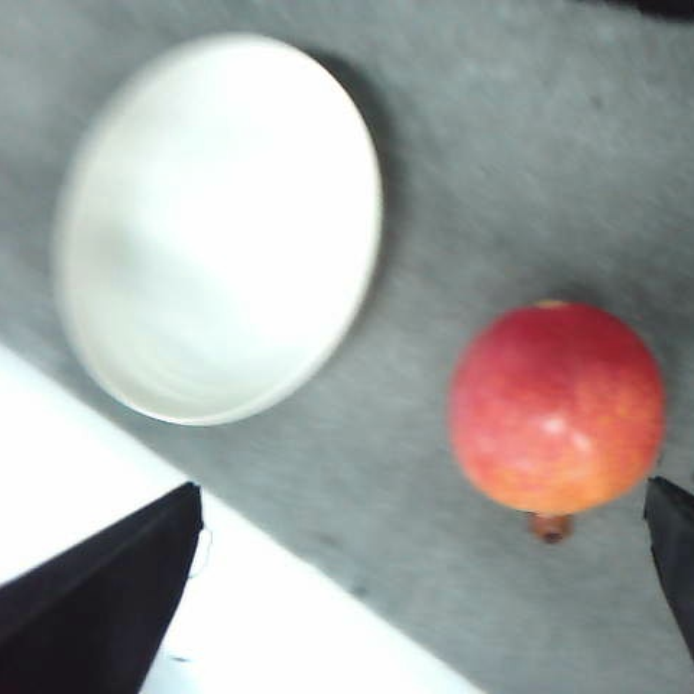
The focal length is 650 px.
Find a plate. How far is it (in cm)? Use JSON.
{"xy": [217, 223], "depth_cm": 36.4}
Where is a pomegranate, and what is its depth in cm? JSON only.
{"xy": [557, 407], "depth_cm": 21.5}
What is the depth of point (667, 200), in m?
0.277
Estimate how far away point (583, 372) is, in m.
0.217
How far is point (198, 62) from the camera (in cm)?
35.4
